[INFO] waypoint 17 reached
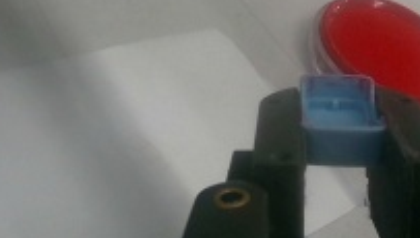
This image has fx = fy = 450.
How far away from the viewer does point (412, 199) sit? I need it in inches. 2.7 inches.
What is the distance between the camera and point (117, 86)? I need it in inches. 7.2 inches.
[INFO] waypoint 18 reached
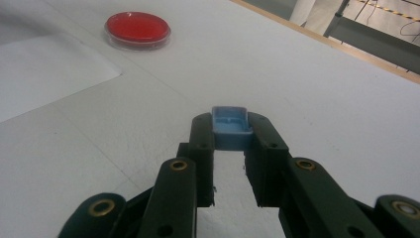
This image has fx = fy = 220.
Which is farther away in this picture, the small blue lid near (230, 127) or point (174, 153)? Point (174, 153).
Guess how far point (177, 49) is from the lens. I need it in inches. 10.8 inches.
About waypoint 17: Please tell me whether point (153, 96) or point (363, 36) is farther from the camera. Point (363, 36).
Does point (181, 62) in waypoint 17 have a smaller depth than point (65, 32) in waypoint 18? Yes.
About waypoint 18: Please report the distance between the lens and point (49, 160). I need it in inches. 5.8 inches.
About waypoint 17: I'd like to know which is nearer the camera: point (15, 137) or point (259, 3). Point (15, 137).
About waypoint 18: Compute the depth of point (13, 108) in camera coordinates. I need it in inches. 6.6 inches.
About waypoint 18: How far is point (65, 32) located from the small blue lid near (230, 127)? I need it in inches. 10.6 inches.
